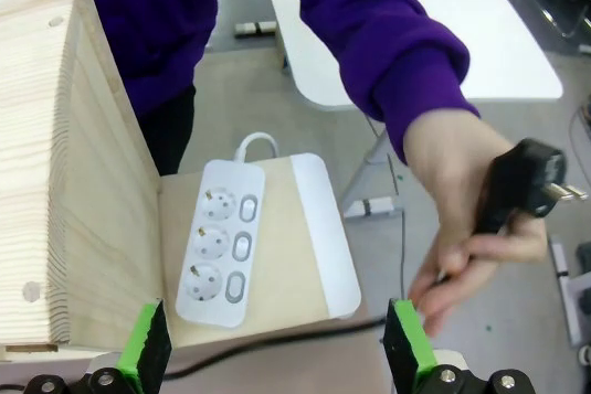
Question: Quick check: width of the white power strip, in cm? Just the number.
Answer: 6.8

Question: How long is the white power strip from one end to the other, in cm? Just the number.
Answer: 17.3

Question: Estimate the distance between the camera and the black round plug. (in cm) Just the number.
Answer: 19.1

